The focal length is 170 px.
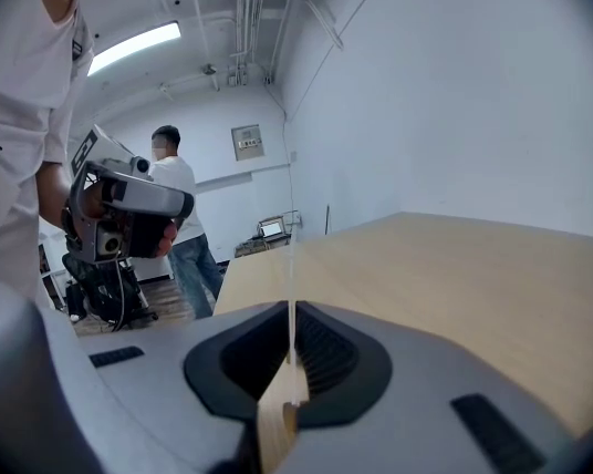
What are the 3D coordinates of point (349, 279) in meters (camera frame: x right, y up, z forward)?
(0.130, -0.106, 0.402)

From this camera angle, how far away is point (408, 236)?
0.55m

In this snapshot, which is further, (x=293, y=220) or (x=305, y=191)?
(x=293, y=220)

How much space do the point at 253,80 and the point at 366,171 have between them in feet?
8.55

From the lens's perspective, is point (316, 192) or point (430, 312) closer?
point (430, 312)

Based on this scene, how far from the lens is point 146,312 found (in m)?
1.50

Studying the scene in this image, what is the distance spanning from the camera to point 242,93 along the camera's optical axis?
2.08 metres

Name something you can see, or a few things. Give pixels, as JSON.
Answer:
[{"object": "card", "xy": [292, 330]}]

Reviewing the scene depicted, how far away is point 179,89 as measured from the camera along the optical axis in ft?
5.62

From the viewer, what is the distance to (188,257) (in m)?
1.00

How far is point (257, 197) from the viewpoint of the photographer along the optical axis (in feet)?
8.58

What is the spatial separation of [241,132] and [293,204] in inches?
57.25

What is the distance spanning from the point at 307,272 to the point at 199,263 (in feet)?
3.38

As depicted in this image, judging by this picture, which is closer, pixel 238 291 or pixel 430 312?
pixel 430 312

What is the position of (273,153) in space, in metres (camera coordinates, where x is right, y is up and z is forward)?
(-0.358, 1.331, 2.451)

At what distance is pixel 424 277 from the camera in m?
0.33

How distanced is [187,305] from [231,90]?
3239 mm

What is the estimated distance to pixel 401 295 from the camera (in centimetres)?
30.1
